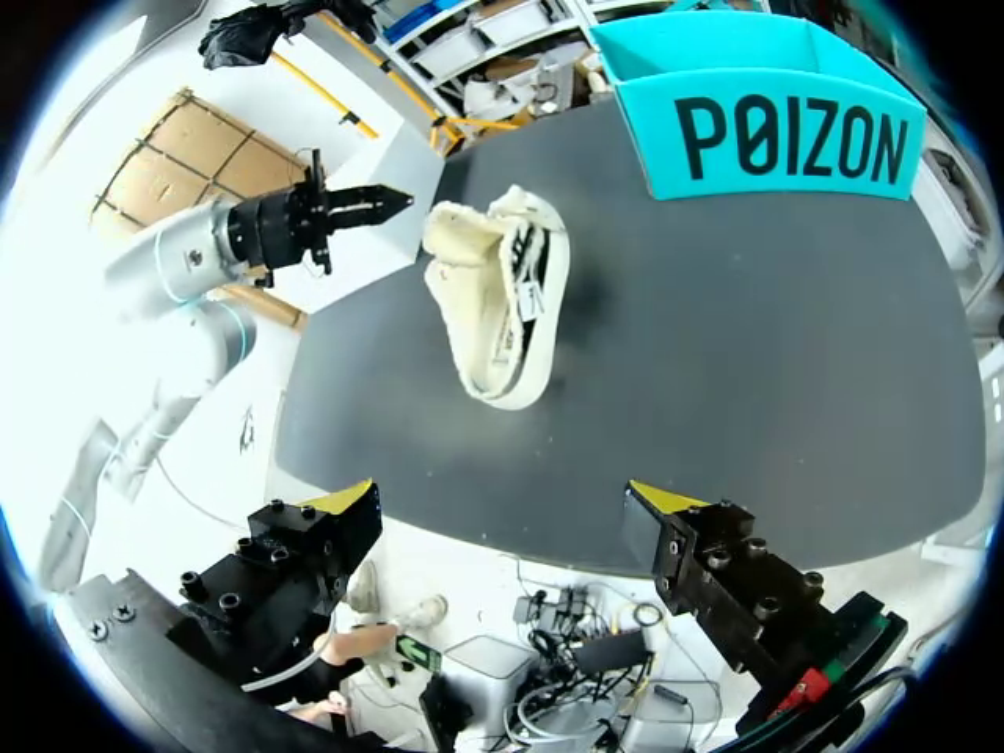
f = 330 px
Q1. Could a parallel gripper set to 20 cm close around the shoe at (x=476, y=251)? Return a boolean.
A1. true

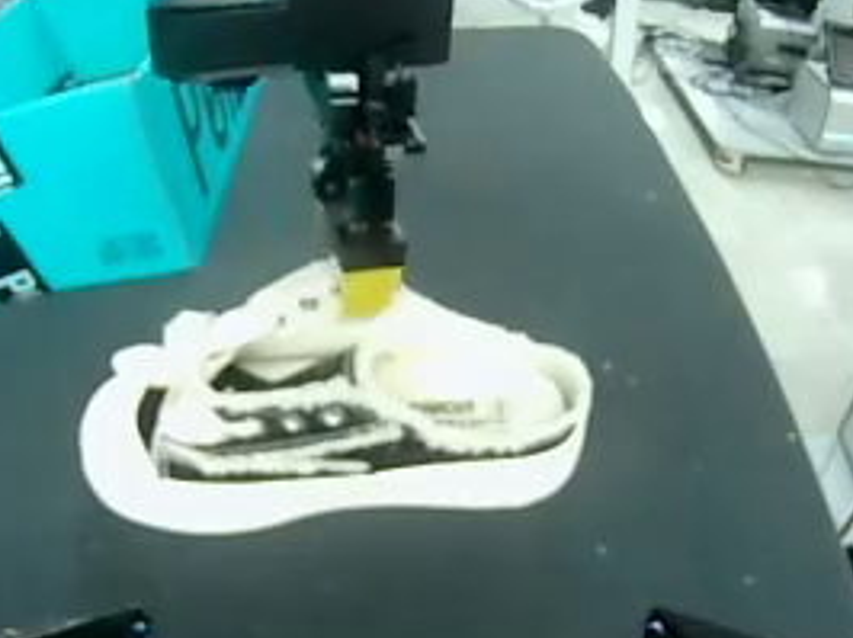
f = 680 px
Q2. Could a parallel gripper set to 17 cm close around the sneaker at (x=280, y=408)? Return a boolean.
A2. true

